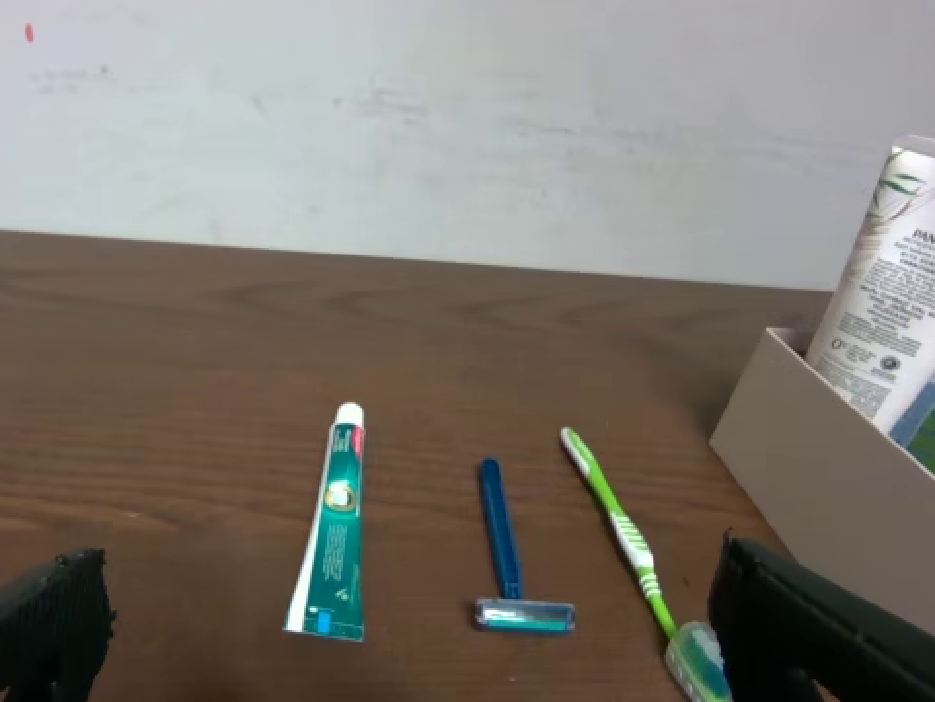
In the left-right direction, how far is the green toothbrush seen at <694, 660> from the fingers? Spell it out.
twelve centimetres right
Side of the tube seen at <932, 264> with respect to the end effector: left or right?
right
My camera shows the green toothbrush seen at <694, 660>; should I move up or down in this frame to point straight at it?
down
